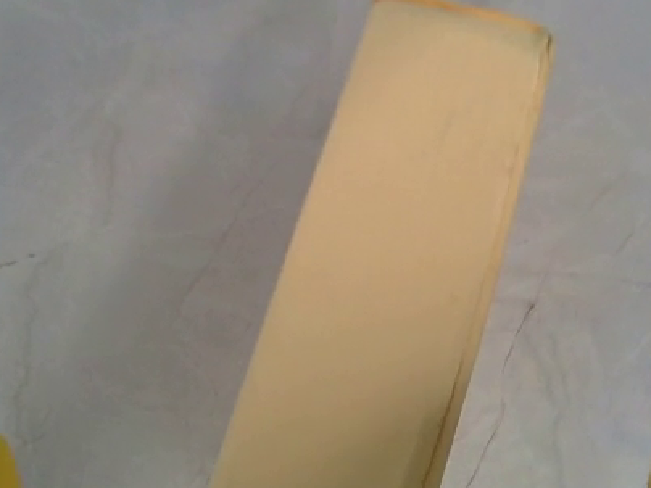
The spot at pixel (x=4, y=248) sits 25.0 cm from the camera.
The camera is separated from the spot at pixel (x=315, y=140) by 24.8 cm.
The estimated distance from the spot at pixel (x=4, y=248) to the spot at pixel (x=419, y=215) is 19.0 cm.
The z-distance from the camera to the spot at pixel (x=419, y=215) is 13.0 cm.
